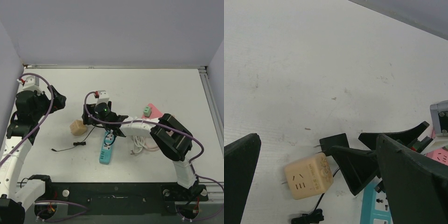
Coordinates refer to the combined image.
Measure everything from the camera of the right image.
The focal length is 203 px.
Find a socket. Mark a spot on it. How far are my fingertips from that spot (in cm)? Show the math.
Where the fingertips would meet: pixel (317, 137), depth ≈ 14.9 cm
Socket: pixel (308, 176), depth ≈ 30.6 cm
Forward = object depth - fingertip depth = 30.6 - 14.9 = 15.7 cm
Right of the fingertips ≈ -1.8 cm
Down from the fingertips ≈ 7.7 cm
Total distance = √(forward² + right² + down²) = √(15.7² + (-1.8)² + 7.7²) = 17.6 cm
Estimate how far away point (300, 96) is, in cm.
40.6
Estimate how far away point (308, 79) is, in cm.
42.3
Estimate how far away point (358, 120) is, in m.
0.450
